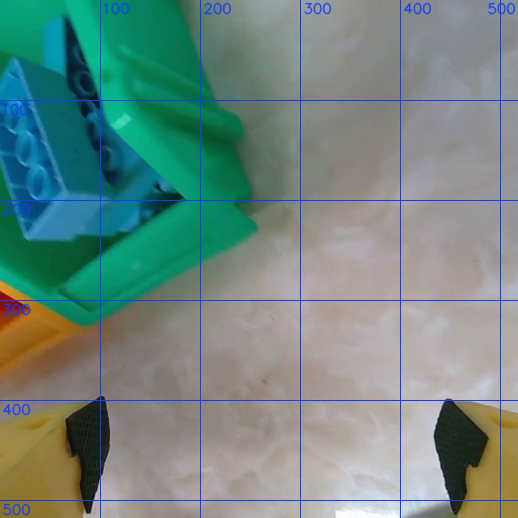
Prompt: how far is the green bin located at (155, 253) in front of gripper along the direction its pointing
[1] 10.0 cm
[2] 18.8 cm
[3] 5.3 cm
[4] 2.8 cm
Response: 1

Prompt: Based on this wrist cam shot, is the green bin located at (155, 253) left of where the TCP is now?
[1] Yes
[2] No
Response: 1

